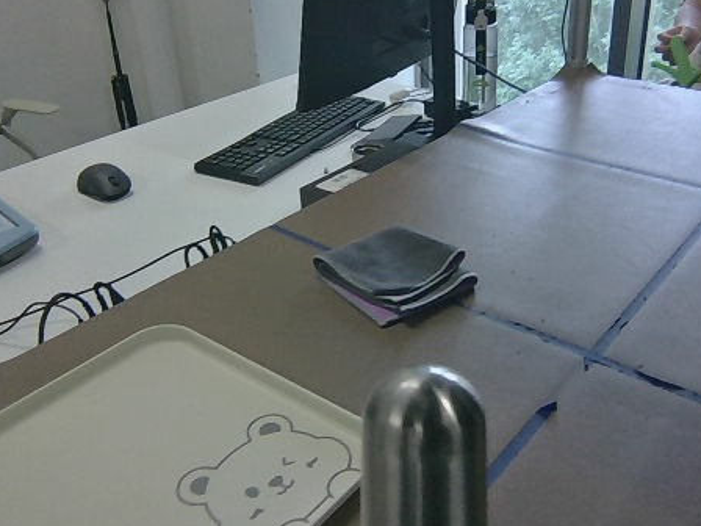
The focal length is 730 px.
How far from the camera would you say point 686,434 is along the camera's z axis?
0.537 metres

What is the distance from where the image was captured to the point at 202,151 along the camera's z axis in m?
1.361

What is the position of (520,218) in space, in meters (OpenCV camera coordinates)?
(0.199, -0.052, 0.844)

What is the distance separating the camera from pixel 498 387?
0.592 metres

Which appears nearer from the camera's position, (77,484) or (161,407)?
(77,484)

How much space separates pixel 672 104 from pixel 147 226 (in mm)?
861

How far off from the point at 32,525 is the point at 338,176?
66.1 cm

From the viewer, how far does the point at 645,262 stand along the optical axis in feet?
2.454

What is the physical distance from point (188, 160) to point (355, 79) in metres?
0.364

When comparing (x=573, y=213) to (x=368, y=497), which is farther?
(x=573, y=213)

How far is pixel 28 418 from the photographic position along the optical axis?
588 millimetres

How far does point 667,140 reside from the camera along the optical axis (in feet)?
3.401

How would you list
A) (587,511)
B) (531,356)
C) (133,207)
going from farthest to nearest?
(133,207) > (531,356) > (587,511)

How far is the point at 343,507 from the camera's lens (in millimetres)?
496

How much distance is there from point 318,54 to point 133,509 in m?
0.730

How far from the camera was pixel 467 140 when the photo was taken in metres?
1.071

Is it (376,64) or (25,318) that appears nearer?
(25,318)

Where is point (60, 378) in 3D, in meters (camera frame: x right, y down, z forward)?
(-0.240, 0.095, 0.616)

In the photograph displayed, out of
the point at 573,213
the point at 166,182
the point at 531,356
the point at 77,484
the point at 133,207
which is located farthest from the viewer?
the point at 166,182

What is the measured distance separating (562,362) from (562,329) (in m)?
0.047

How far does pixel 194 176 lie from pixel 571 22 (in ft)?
2.413

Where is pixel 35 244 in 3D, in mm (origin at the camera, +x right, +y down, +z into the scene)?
(-454, -27, 1063)

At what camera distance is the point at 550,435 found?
54.3 centimetres
